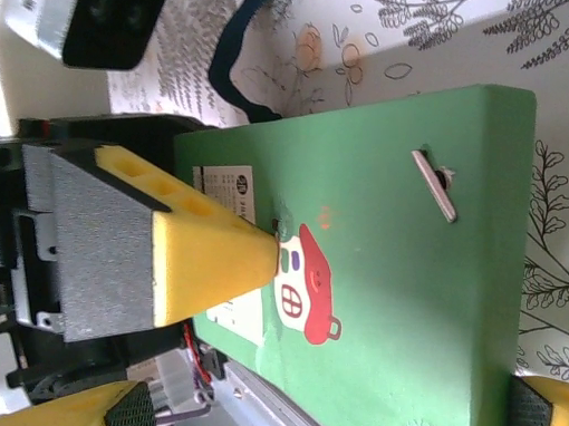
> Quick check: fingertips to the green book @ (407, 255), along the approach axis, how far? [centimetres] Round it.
1 centimeter
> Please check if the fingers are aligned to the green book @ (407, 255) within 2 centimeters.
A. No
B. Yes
A. No
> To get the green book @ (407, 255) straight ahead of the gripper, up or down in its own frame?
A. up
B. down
A. up
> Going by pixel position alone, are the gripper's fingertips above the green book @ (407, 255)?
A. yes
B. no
B. no
